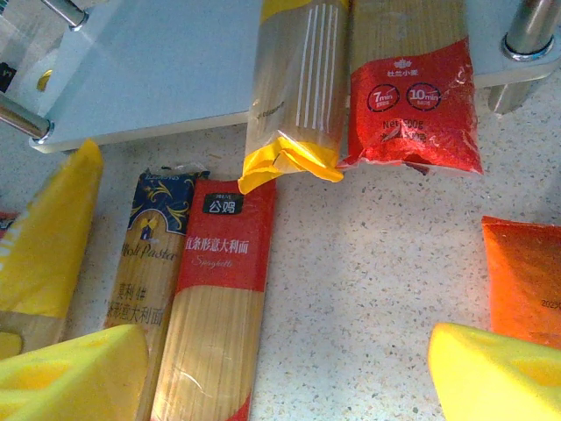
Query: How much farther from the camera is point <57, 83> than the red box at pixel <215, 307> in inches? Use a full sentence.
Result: The range offset of point <57, 83> beyond the red box at pixel <215, 307> is 4.6 inches.
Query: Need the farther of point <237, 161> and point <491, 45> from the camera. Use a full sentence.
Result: Out of point <237, 161> and point <491, 45>, the one further from the camera is point <237, 161>.
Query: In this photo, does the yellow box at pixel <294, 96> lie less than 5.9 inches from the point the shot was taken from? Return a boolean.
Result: false
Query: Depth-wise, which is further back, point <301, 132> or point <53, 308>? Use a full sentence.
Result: For point <301, 132> versus point <53, 308>, the deeper object is point <53, 308>.
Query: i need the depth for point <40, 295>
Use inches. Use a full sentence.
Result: Point <40, 295> appears at a camera distance of 12.2 inches.
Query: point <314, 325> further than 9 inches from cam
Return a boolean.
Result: true
